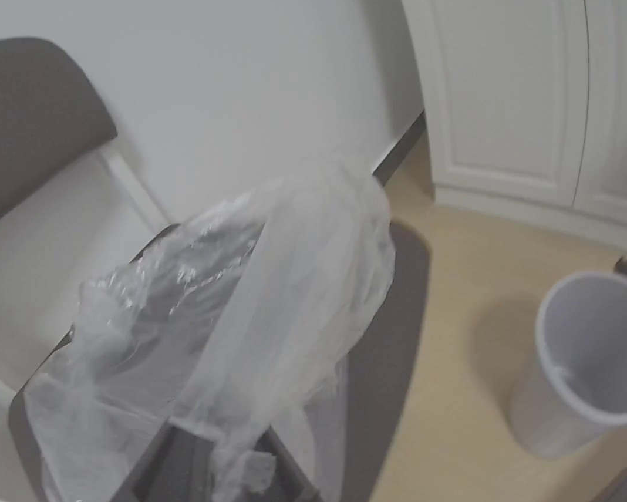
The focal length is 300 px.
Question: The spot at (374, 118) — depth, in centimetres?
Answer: It's about 98 centimetres away.

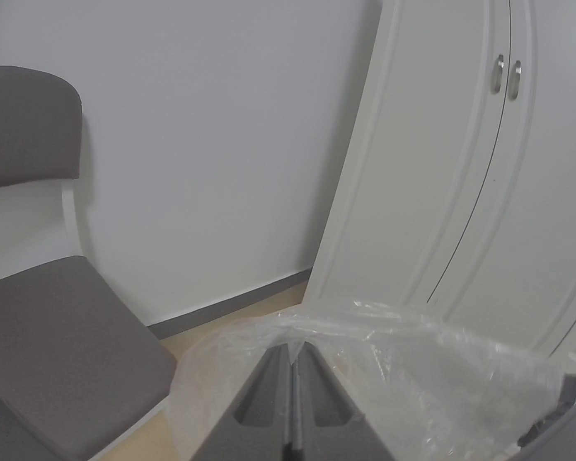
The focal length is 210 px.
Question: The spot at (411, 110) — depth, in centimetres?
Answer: It's about 48 centimetres away.

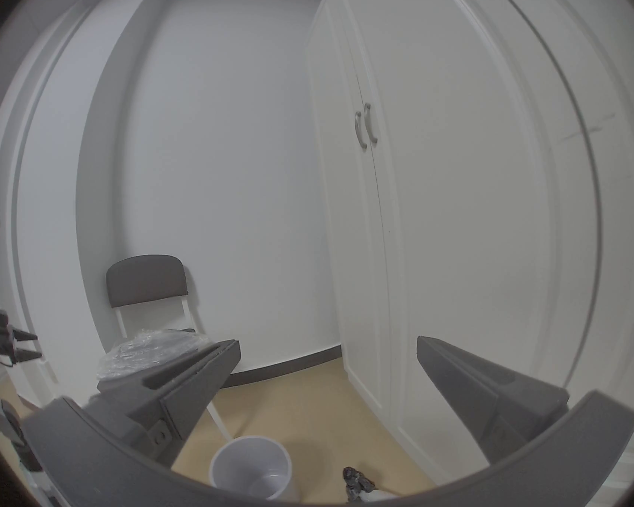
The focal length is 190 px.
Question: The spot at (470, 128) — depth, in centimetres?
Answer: It's about 19 centimetres away.

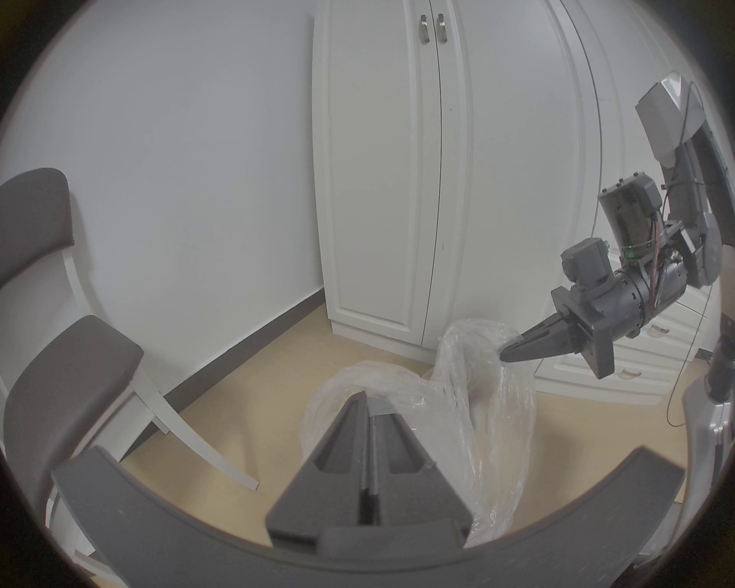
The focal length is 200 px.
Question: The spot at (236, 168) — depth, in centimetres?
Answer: It's about 51 centimetres away.

